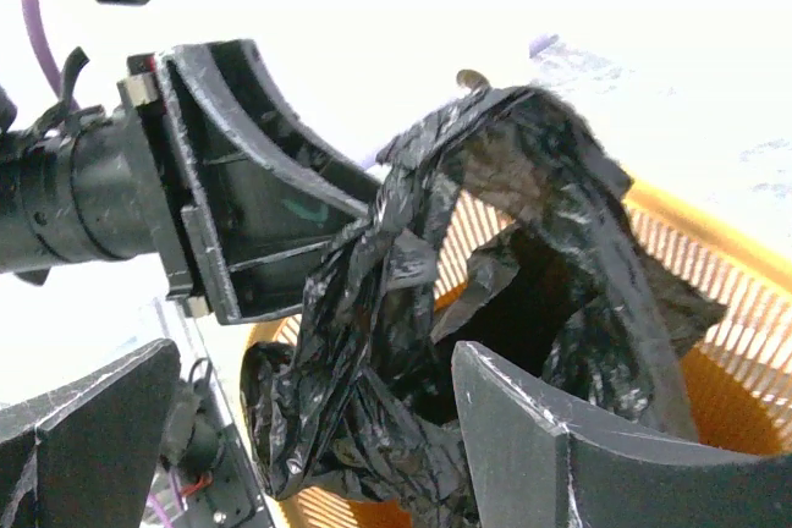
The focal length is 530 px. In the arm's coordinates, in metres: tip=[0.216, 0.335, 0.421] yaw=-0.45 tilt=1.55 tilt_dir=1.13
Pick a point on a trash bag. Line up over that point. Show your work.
Trash bag: pixel (350, 403)
Spot straight below the gripper: (399, 449)
Error right in the image: about -0.012 m
Error up in the image: about 0.013 m
Image right, in the arm's axes = (cos(yaw), sin(yaw)) = (cos(-0.45), sin(-0.45)) = (0.900, -0.435)
Image up, in the arm's axes = (-sin(yaw), cos(yaw)) = (0.435, 0.900)
Move = error right * image right + error up * image up = -0.012 * (0.900, -0.435) + 0.013 * (0.435, 0.900) = (-0.005, 0.017) m
Target = tip + move = (0.216, 0.335) + (-0.005, 0.017) = (0.211, 0.352) m
Distance to move = sqrt((-0.005)^2 + 0.017^2) = 0.018 m
Lined up before moving (within 0.02 m)? 0.018 < 0.02, so yes
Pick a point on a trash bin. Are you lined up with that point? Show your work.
Trash bin: pixel (763, 372)
Spot straight below the gripper: (399, 449)
Error right in the image: about 0.162 m
Error up in the image: about 0.053 m
Image right, in the arm's axes = (cos(yaw), sin(yaw)) = (cos(-0.45), sin(-0.45)) = (0.900, -0.435)
Image up, in the arm's axes = (-sin(yaw), cos(yaw)) = (0.435, 0.900)
Move = error right * image right + error up * image up = 0.162 * (0.900, -0.435) + 0.053 * (0.435, 0.900) = (0.169, -0.023) m
Target = tip + move = (0.216, 0.335) + (0.169, -0.023) = (0.385, 0.312) m
Distance to move = sqrt(0.169^2 + (-0.023)^2) = 0.171 m
Lined up (within 0.02 m)? 0.171 >= 0.02, so no
